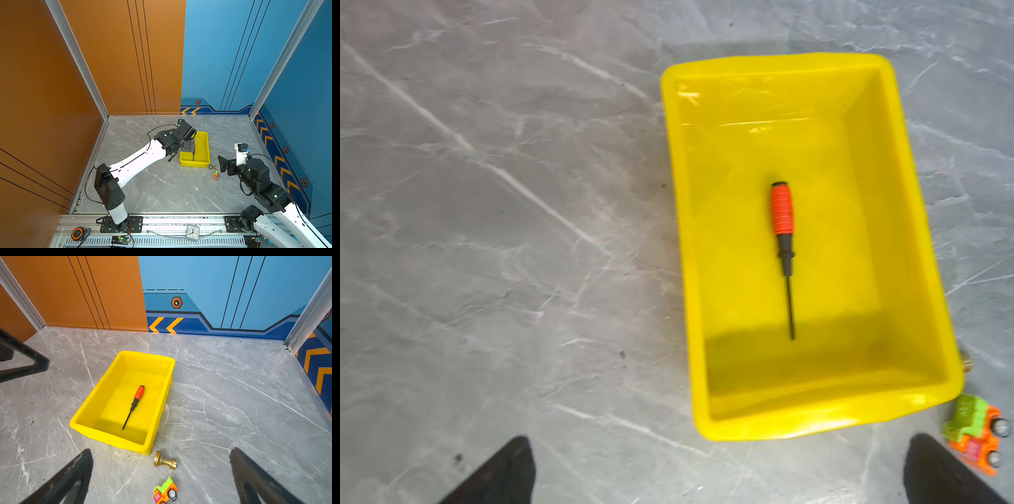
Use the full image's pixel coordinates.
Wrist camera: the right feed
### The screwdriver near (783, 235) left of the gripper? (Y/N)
N.

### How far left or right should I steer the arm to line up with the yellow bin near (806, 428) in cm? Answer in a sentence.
The left-right offset of the yellow bin near (806, 428) with respect to the end effector is 5.1 cm to the right.

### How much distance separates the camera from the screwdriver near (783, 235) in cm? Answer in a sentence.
Seen from the camera, the screwdriver near (783, 235) lies at a depth of 32.7 cm.

